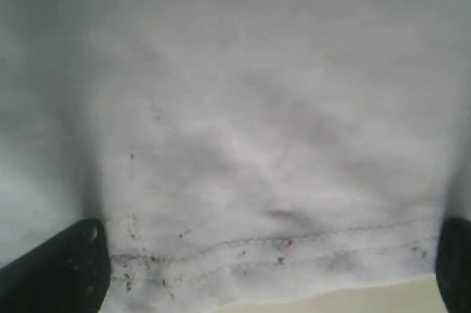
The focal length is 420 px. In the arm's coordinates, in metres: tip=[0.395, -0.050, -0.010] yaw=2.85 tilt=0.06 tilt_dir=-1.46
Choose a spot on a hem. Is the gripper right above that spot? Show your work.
Hem: pixel (272, 260)
Going straight down, the gripper lands at: (276, 246)
Offset right in the picture ≈ -0.001 m
Offset up in the picture ≈ -0.004 m
Picture right, in the arm's axes = (cos(yaw), sin(yaw)) = (cos(2.85), sin(2.85)) = (-0.958, 0.287)
Picture up, in the arm's axes = (-sin(yaw), cos(yaw)) = (-0.287, -0.958)
Move = offset right × picture right + offset up × picture up = -0.001 × (-0.958, 0.287) + (-0.004) × (-0.287, -0.958) = (0.002, 0.004) m
Target = tip + move = (0.395, -0.050) + (0.002, 0.004) = (0.397, -0.046) m
Distance to move = √(0.002² + 0.004²) = 0.004 m
Lined up (within 0.02 m)? 0.004 < 0.02, so yes
